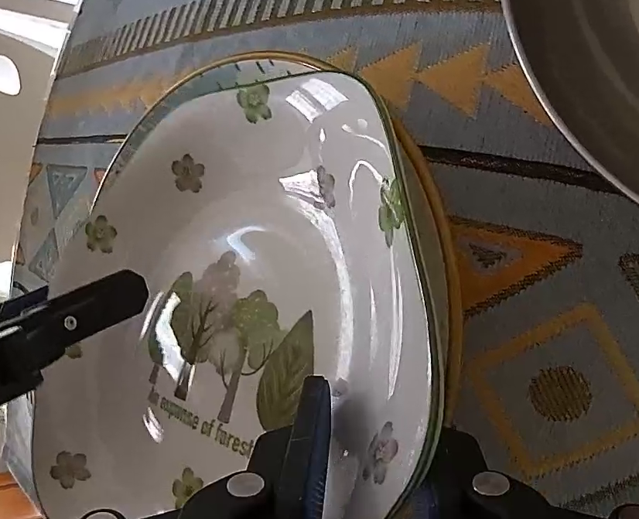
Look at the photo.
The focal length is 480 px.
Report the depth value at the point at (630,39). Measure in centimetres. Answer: ~9.7 cm
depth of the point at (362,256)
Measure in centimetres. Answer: ~13.0 cm
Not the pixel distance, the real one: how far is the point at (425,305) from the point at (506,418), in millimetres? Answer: ~45 mm
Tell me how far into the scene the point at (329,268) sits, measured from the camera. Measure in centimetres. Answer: ~14.5 cm
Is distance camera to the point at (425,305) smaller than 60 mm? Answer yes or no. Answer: No
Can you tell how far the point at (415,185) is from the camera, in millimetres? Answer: ~107 mm
